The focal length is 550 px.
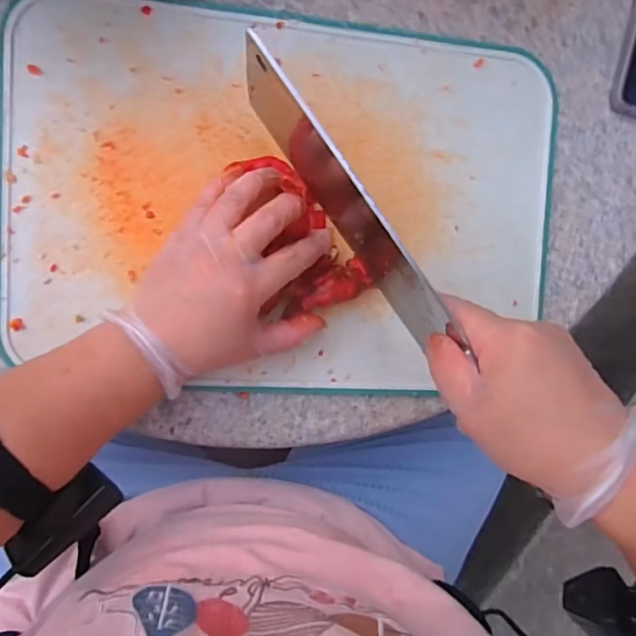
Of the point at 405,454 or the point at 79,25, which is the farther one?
the point at 405,454

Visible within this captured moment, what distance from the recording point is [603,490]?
0.815 ft

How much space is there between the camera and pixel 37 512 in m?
0.314

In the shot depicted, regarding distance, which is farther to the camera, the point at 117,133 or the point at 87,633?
the point at 117,133

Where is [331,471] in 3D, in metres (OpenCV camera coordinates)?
(0.013, 0.147, 0.519)

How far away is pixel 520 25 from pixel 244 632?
468mm

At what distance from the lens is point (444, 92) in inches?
16.82

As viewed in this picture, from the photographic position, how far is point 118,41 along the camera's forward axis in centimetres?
38.1

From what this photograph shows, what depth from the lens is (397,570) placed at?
0.356 m

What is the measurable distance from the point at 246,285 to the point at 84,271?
0.132 m

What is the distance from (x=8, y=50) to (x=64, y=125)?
0.184ft

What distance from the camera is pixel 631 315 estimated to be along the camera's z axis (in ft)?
3.452

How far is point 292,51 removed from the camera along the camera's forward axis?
0.405 m

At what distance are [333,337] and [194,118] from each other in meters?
0.186

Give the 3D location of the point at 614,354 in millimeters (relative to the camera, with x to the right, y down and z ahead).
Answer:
(572, 70, 1069)

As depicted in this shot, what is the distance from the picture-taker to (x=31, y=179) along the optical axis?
0.372 metres

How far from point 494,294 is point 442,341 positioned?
0.514ft

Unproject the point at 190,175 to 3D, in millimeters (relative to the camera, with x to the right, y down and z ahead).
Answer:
(-91, -101, 394)

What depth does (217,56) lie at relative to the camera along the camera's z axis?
15.33 inches

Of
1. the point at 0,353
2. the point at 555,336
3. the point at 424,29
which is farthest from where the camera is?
the point at 424,29

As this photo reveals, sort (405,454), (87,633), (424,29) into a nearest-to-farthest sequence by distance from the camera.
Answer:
(87,633), (424,29), (405,454)

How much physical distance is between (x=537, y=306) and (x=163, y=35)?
13.58 inches

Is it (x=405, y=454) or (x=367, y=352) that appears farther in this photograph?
(x=405, y=454)
